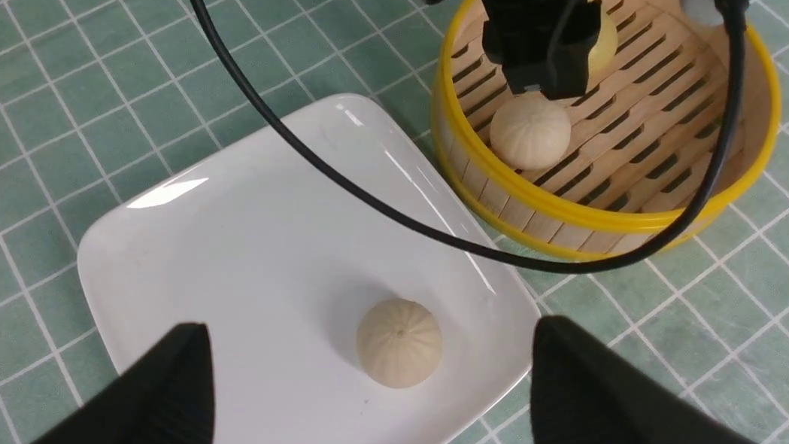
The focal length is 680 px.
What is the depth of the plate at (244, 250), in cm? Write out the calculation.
Actual size ~ 27.3 cm
Opposite edges: (109, 212), (472, 422)
Apparent size = sqrt((472 - 109)**2 + (422 - 212)**2) = 419 px
Distance = focal length * actual size / apparent size = 680 * 27.3 / 419 = 44.3 cm
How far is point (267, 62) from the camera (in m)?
0.550
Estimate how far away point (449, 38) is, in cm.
47.8
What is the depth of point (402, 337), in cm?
40.0
